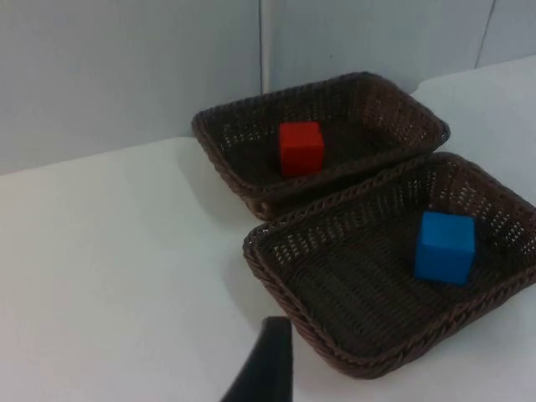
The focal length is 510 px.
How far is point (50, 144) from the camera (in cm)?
68.1
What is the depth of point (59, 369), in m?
0.475
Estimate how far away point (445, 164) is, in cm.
59.9
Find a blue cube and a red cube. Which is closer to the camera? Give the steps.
Blue cube: at (444, 246), depth ≈ 49.7 cm
Red cube: at (301, 148), depth ≈ 61.7 cm
Depths: 49.7 < 61.7
Closer: blue cube
